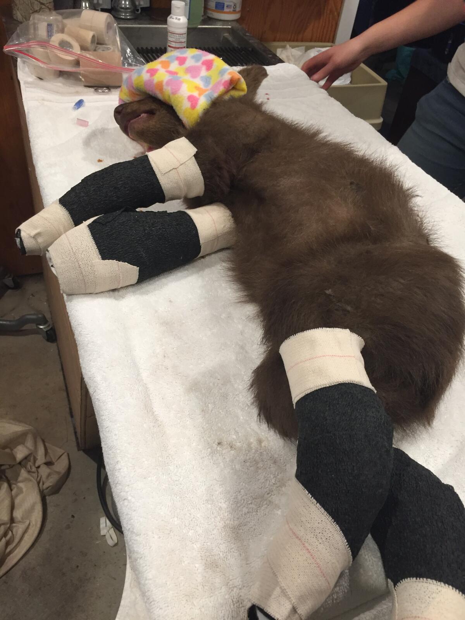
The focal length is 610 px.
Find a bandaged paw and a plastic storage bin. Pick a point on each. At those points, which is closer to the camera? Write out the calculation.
Bandaged paw: at (116, 193), depth ≈ 102.8 cm
Plastic storage bin: at (353, 92), depth ≈ 169.0 cm
Comparison: 102.8 < 169.0
Closer: bandaged paw
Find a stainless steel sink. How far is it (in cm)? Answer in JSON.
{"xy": [198, 38], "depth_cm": 169.9}
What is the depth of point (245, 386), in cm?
96.7
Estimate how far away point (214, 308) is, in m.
1.047
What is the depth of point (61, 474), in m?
1.449
